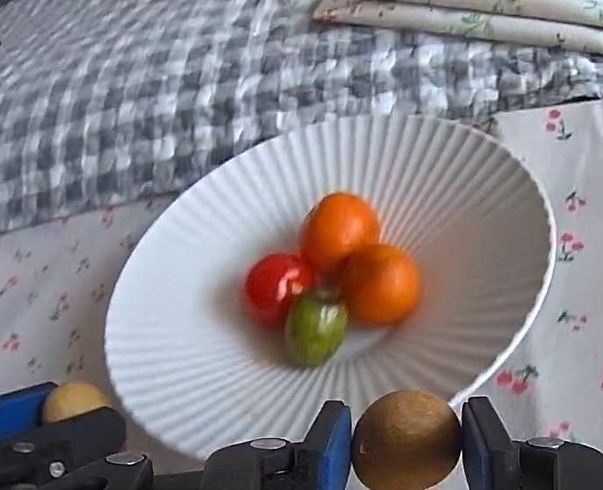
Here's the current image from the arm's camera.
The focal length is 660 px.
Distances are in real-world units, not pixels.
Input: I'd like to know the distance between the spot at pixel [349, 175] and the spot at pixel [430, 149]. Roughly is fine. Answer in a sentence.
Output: Taking depth into account, the spot at pixel [349, 175] and the spot at pixel [430, 149] are 0.05 metres apart.
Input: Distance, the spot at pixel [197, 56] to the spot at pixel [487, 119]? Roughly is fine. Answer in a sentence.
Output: The straight-line distance between the spot at pixel [197, 56] and the spot at pixel [487, 119] is 0.23 metres.
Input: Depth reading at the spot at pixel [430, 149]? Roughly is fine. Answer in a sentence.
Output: The depth of the spot at pixel [430, 149] is 0.34 metres.
